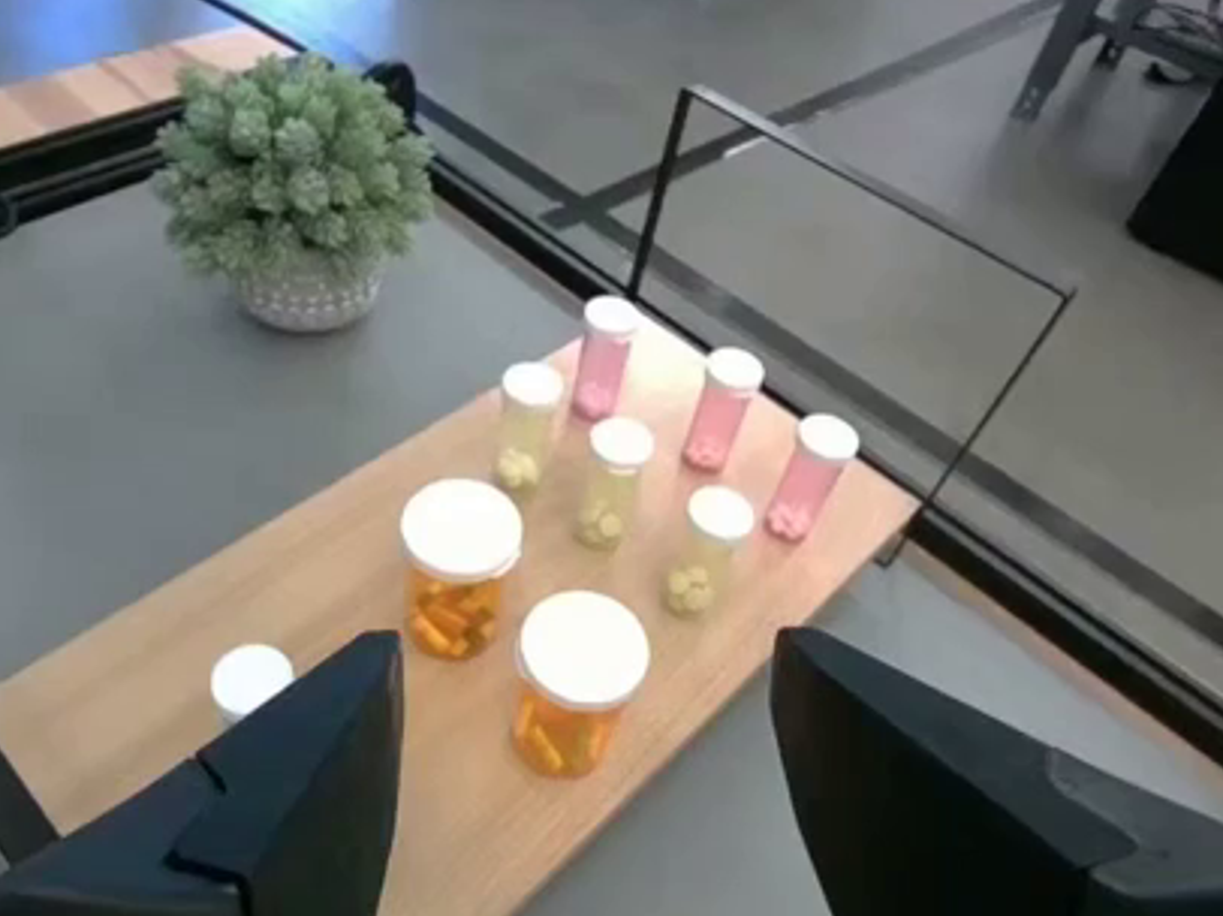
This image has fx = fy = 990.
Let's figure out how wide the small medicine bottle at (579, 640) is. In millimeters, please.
38 millimeters
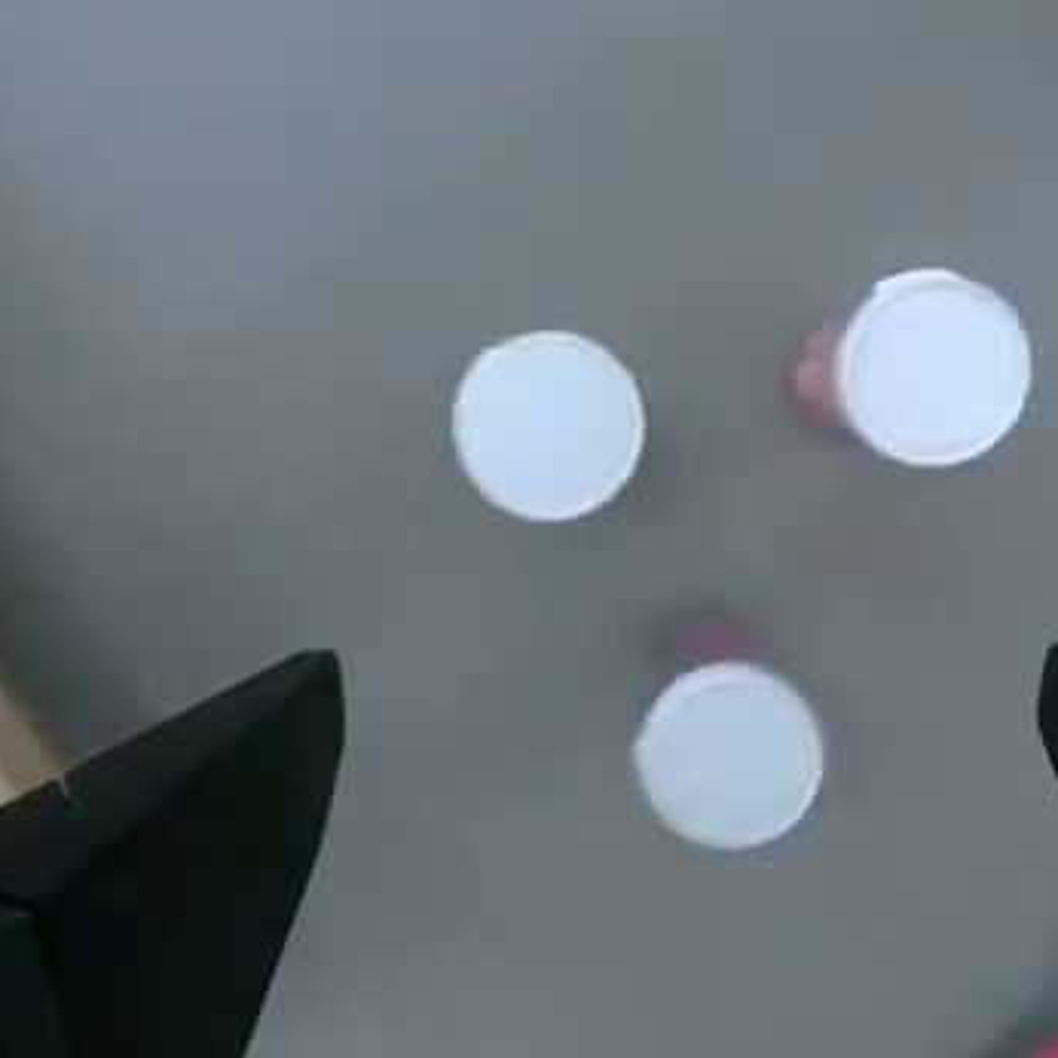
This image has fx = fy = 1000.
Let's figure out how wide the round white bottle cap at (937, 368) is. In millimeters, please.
26 millimeters
